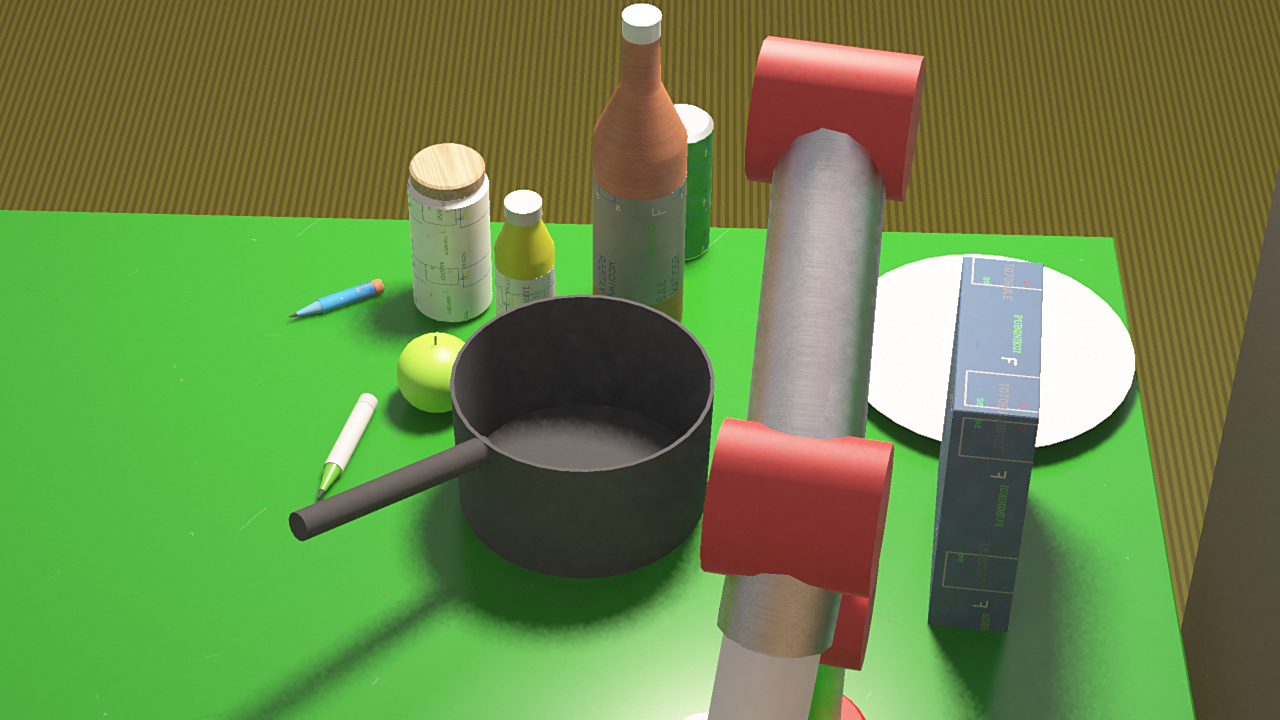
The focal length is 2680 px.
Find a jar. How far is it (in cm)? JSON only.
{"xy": [450, 232], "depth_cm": 217.7}
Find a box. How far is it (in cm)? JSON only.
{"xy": [987, 443], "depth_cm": 186.9}
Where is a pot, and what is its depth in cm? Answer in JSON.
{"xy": [566, 415], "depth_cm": 215.9}
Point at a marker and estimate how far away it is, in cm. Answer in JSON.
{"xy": [348, 440], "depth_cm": 211.8}
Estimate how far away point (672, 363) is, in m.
2.102
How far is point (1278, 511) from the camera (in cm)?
227.2
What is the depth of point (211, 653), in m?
1.968
